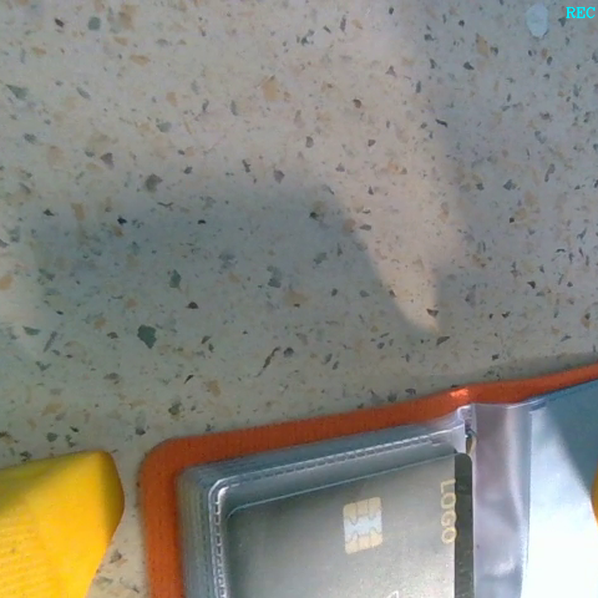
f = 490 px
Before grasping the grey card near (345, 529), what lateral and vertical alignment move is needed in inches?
Shift it 0.0 inches left and 0.6 inches down.
